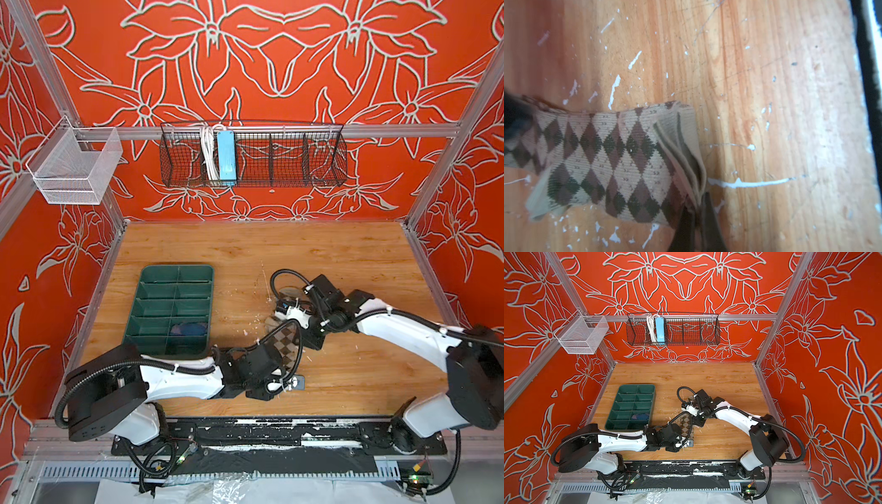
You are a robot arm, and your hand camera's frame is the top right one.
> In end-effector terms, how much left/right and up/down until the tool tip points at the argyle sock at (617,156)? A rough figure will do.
7 centimetres to the left, then 0 centimetres up
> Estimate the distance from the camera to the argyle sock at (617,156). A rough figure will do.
13 centimetres
